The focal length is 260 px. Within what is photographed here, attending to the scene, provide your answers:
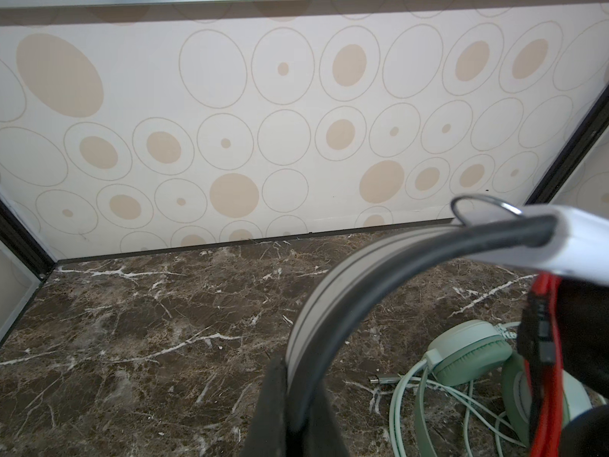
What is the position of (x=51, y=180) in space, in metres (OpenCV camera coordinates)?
(-0.468, -0.083, 0.445)

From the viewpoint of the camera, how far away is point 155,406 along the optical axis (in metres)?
0.346

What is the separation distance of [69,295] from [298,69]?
0.573 m

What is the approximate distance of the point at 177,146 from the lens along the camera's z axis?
18.00 inches

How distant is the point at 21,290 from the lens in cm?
49.5

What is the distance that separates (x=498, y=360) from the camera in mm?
333

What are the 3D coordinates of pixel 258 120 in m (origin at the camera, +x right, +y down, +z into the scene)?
(-0.085, -0.182, 0.459)

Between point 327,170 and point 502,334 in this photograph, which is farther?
point 327,170

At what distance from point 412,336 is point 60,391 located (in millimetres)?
542

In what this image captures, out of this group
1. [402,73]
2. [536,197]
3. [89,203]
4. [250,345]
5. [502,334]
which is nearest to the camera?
[502,334]

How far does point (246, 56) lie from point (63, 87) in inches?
11.08

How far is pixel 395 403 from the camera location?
0.333m

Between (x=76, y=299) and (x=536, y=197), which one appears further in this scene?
(x=536, y=197)

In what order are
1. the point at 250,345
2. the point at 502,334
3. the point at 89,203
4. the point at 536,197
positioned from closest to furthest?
the point at 502,334, the point at 250,345, the point at 89,203, the point at 536,197

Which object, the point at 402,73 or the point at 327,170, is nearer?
the point at 402,73

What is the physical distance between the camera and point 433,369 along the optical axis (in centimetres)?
36.0

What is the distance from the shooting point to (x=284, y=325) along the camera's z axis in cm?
43.9

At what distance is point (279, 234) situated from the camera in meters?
0.627

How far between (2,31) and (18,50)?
0.071ft

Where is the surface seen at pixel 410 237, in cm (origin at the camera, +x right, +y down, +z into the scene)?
(3.0, 0.2, 7.5)

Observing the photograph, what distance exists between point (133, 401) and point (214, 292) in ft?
0.618

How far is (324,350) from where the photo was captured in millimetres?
65

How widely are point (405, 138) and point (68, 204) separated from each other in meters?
0.687
